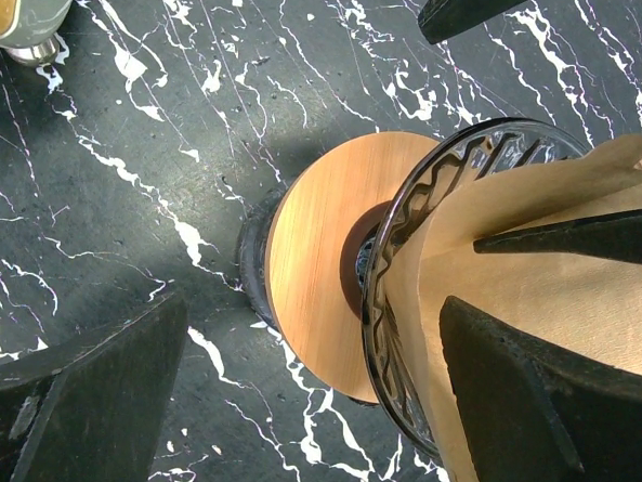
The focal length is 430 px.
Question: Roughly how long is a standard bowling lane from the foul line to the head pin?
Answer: About 60 feet (18 metres)

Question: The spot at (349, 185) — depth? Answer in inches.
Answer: Roughly 7.1 inches

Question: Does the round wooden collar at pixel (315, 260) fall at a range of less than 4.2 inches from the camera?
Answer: Nope

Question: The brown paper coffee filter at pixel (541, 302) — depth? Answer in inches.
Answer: Roughly 5.9 inches

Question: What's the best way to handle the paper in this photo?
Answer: Pinch it gently near its top edge so it doesn't tear or crumple.

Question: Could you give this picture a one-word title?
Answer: Coffee

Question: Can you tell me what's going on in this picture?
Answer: Dark gripper fingers are around a brown paper filter at a ribbed glass dripper with a round wooden collar, above a black surface with white marble-like veins.

